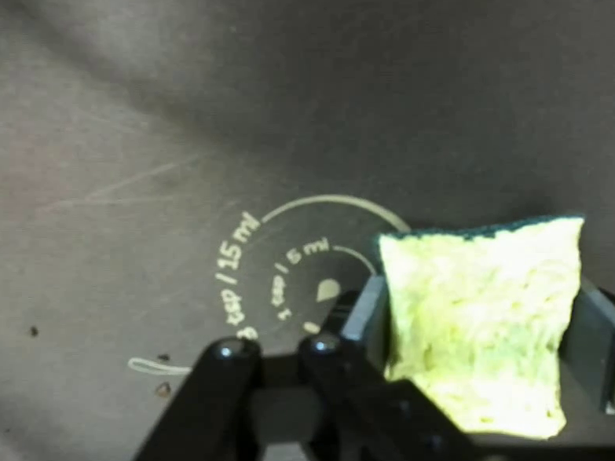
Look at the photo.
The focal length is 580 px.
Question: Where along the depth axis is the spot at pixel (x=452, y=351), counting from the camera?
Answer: 14.4 cm

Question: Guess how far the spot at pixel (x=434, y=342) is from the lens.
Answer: 14.5 cm

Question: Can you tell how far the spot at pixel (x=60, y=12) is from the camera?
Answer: 13.3 cm

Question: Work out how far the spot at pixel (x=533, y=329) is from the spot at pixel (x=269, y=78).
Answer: 9.1 cm

